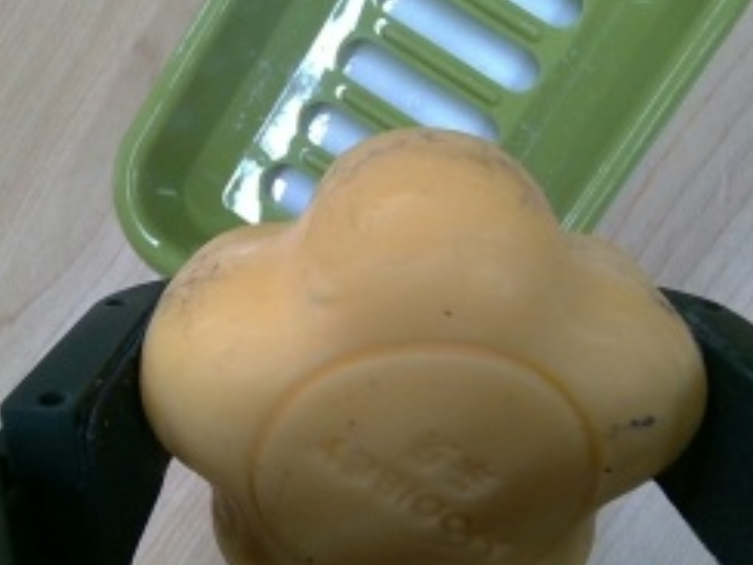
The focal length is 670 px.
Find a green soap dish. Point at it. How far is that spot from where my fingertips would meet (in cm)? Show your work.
Where the fingertips would meet: pixel (390, 362), depth ≈ 11.4 cm
Green soap dish: pixel (526, 47), depth ≈ 15.8 cm
Forward = object depth - fingertip depth = 15.8 - 11.4 = 4.4 cm
Right of the fingertips ≈ 3.6 cm
Down from the fingertips ≈ -7.1 cm
Straight-line distance = √(forward² + right² + down²) = √(4.4² + 3.6² + (-7.1)²) = 9.1 cm
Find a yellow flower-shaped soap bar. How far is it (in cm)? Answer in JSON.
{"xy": [427, 378], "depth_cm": 5.8}
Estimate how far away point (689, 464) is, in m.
0.08
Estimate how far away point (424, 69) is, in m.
0.16
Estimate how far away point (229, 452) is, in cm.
6.3
